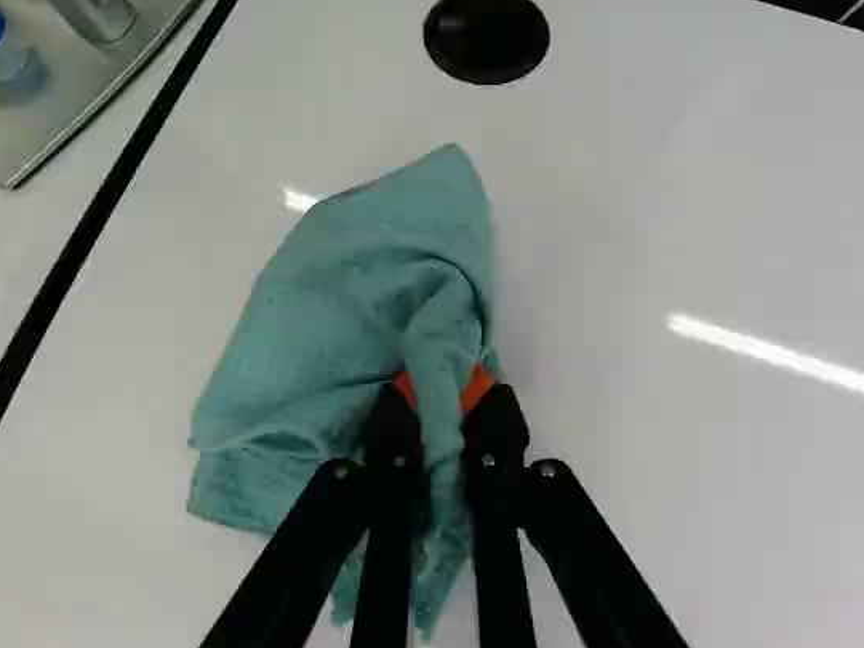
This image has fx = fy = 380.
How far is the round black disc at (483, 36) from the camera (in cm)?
27.1
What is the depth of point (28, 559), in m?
0.188
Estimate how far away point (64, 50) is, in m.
0.327
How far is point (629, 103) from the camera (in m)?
0.256
